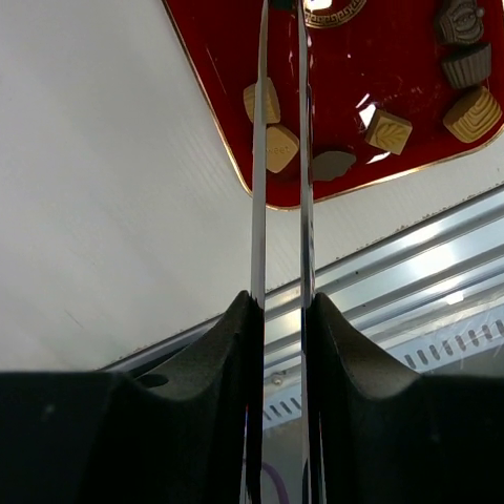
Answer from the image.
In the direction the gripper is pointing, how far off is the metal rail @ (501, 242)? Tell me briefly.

About 4.3 inches, forward only.

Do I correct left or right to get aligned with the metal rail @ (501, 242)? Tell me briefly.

Looks like right.

